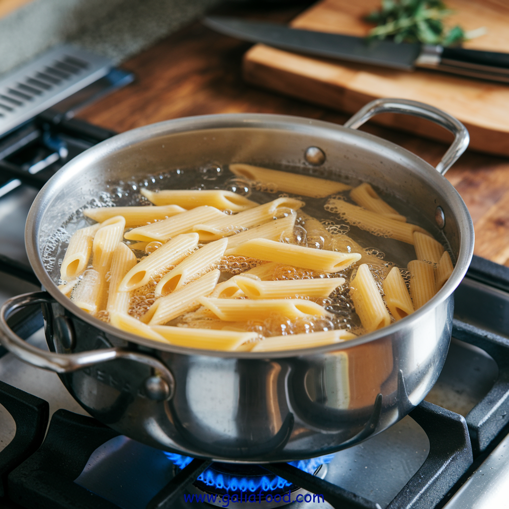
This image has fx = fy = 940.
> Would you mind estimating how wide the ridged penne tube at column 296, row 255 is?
0.010 m
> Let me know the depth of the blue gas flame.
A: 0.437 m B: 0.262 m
A
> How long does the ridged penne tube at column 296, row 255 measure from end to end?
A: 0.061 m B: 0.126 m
A
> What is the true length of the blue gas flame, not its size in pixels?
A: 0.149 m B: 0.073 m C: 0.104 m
B
